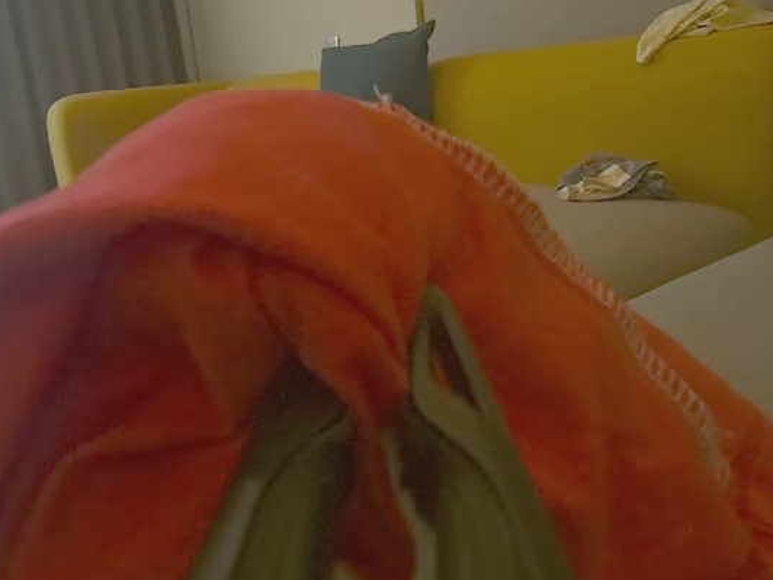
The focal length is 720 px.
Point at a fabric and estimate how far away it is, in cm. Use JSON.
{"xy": [38, 13], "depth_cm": 318.4}
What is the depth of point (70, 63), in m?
3.29
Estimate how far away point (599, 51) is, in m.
1.55
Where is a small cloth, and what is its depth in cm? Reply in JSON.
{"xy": [608, 178], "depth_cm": 133.3}
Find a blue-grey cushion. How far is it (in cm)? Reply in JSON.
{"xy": [381, 69], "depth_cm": 193.5}
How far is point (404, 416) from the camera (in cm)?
9.0
